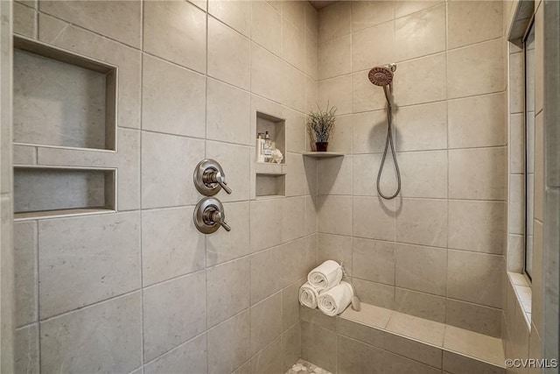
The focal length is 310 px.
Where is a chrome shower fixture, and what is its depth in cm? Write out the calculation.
Pixel: (387, 85)
Edge pixels: (383, 67), (390, 197)
Size in pixels = sqrt((390 - 383)**2 + (197 - 67)**2) = 130 px
Physical size ~ 71.9 cm
Distance = focal length * physical size / size in pixels = 310 * 71.9 / 130 = 171.5 cm
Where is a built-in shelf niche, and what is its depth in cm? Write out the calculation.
Pixel: (62, 98)
Edge pixels: (13, 57), (115, 142)
Size in pixels = sqrt((115 - 13)**2 + (142 - 57)**2) = 133 px
Physical size ~ 45.5 cm
Distance = focal length * physical size / size in pixels = 310 * 45.5 / 133 = 106.1 cm
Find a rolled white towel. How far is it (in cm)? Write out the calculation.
Pixel: (335, 299)
Edge pixels: (320, 310), (351, 287)
Size in pixels = sqrt((351 - 320)**2 + (310 - 287)**2) = 39 px
Physical size ~ 23.3 cm
Distance = focal length * physical size / size in pixels = 310 * 23.3 / 39 = 185.2 cm
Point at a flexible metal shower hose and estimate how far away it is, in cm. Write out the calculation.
Pixel: (384, 157)
Edge pixels: (388, 97), (388, 199)
Size in pixels = 199 - 97 = 102 px
Physical size ~ 61.9 cm
Distance = focal length * physical size / size in pixels = 310 * 61.9 / 102 = 188.1 cm
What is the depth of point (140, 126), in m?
1.161
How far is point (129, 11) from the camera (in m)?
1.130
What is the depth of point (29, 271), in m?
0.942
